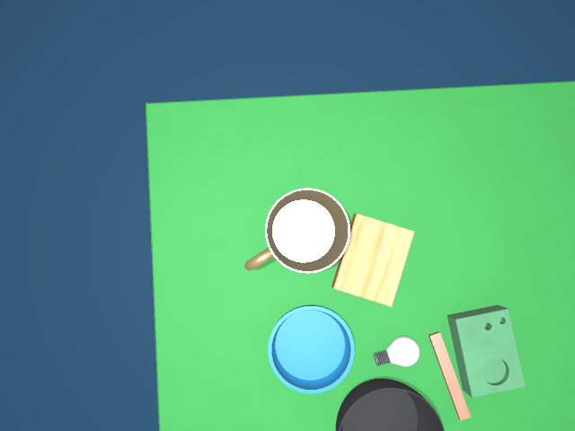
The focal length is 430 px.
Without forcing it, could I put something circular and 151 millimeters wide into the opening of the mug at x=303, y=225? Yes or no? no
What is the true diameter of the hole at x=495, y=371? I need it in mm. 28 millimeters
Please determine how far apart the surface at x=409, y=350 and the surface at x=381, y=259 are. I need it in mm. 95 millimeters
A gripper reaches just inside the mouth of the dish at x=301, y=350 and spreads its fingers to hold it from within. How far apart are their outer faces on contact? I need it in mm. 81 millimeters
